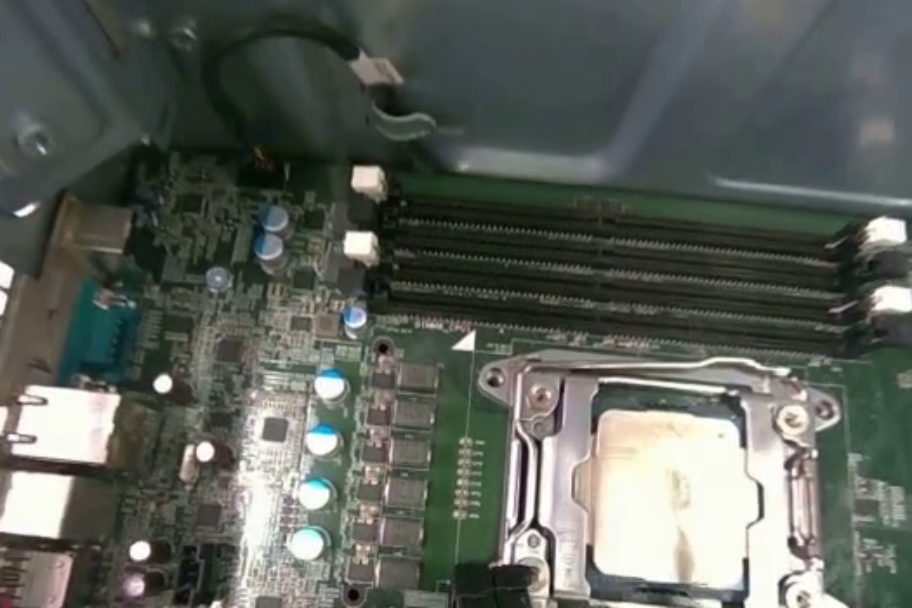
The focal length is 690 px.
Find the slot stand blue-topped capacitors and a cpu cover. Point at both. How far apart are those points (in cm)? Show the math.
Slot stand blue-topped capacitors: at (320, 489), depth ≈ 17.6 cm
Cpu cover: at (546, 480), depth ≈ 18.1 cm
Difference in the image plane ≈ 5.8 cm
Depth difference = 18.1 - 17.6 = 0.5 cm
Straight-line distance = √(difference in the image plane² + depth difference²) = √(5.8² + 0.5²) = 5.8 cm
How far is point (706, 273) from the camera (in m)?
0.20
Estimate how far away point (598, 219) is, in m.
0.21
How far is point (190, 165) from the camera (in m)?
0.21
